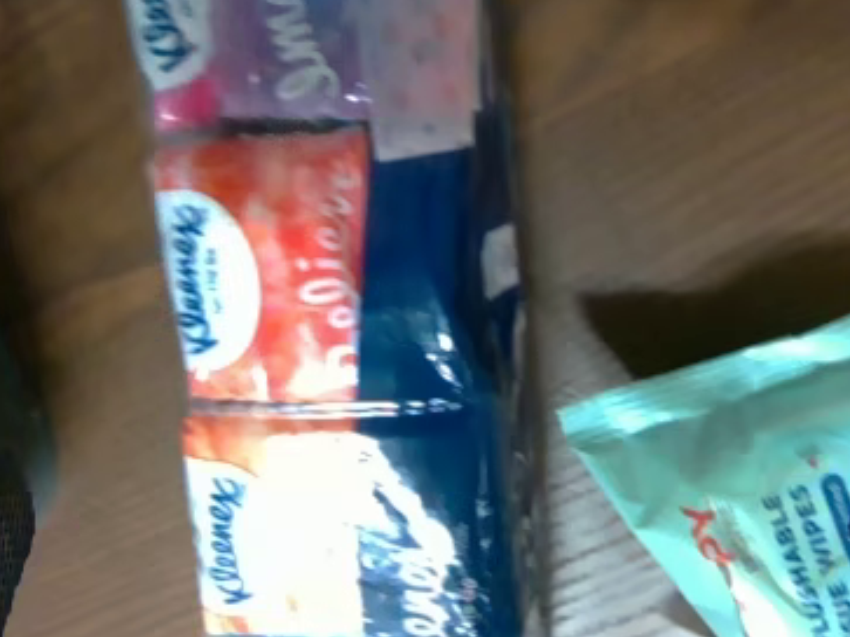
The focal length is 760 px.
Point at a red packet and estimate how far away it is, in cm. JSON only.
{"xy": [258, 193], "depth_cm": 14.3}
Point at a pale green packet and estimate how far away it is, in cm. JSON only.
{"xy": [727, 448], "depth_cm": 16.4}
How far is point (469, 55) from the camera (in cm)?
14.0
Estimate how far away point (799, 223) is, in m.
0.185
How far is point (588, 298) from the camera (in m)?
0.197
